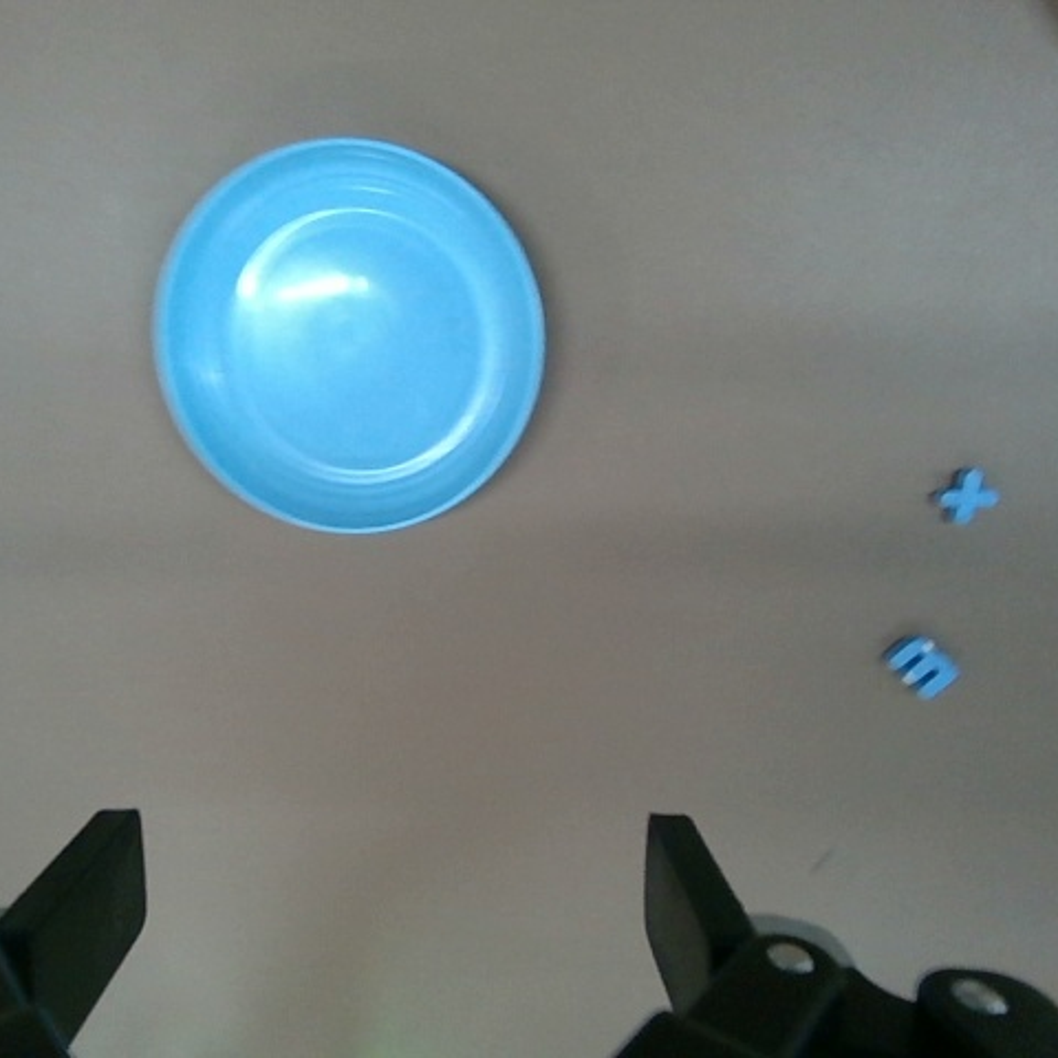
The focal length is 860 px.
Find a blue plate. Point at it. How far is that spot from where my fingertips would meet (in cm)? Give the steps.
Where the fingertips would meet: at (394, 861), depth ~ 16.4 cm
Blue plate: at (351, 338), depth ~ 45.3 cm
Forward = object depth - fingertip depth = 45.3 - 16.4 = 28.9 cm
Right of the fingertips ~ -4.1 cm
Down from the fingertips ~ -16.8 cm
Straight-line distance = sqrt(forward**2 + right**2 + down**2) = sqrt(28.9**2 + (-4.1)**2 + (-16.8)**2) = 33.7 cm
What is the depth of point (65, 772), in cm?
54.8
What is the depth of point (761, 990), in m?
0.10
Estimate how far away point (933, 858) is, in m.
0.54
